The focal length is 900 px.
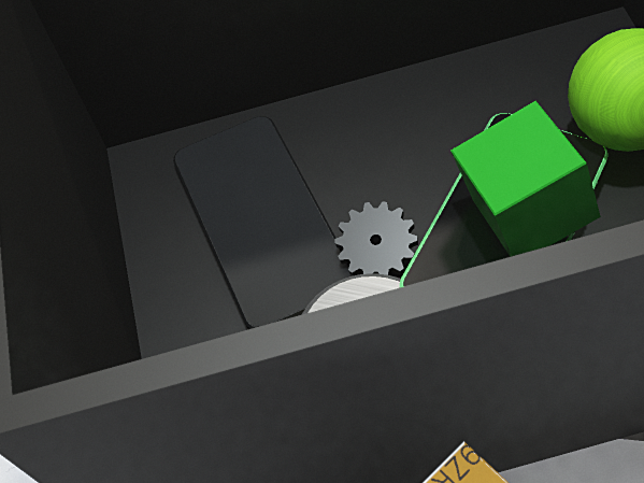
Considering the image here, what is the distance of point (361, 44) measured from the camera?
60.7 centimetres

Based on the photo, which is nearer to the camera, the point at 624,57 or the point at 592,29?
the point at 624,57

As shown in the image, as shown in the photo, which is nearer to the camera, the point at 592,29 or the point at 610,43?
the point at 610,43

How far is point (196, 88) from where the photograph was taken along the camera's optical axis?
0.601 m

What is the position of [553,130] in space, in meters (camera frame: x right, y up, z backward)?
(0.120, 0.058, -0.474)

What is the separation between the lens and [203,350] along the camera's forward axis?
302 millimetres

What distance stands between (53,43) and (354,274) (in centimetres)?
22.7

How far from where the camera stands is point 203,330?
54.8 cm

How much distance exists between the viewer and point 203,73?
59.2cm

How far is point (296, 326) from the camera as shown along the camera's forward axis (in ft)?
0.993

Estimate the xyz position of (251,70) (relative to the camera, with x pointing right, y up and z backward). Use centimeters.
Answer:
(-4.7, 11.3, -60.0)

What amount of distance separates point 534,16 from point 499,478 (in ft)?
1.296

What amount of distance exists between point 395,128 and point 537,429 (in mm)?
245

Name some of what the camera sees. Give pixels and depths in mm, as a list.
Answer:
- gear (371, 230): 546 mm
- block (527, 181): 464 mm
- phone (260, 221): 574 mm

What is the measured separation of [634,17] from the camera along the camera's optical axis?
630 mm

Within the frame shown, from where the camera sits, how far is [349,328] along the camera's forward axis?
30.0 cm

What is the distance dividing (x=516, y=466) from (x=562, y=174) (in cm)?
15.8

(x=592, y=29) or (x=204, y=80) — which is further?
(x=592, y=29)
